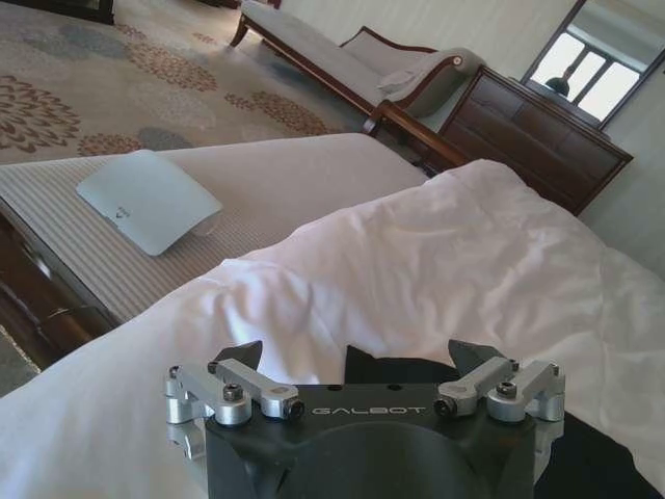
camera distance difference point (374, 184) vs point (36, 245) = 91.1 cm.
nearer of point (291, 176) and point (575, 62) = Point (291, 176).
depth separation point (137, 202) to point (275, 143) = 54.0 cm.
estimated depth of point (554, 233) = 115.3 cm.
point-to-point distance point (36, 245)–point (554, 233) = 118.5 cm.
